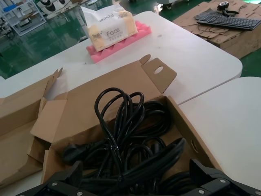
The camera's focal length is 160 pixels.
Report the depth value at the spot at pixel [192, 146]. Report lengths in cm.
Around 24.0 centimeters.

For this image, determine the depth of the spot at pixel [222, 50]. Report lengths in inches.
Around 15.2 inches.

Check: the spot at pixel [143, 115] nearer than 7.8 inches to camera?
No.

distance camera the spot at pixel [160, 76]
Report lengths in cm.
Around 33.5 centimeters.

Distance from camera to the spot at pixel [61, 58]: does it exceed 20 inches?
Yes.

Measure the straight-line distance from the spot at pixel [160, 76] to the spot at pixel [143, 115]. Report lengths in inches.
Around 4.5 inches.

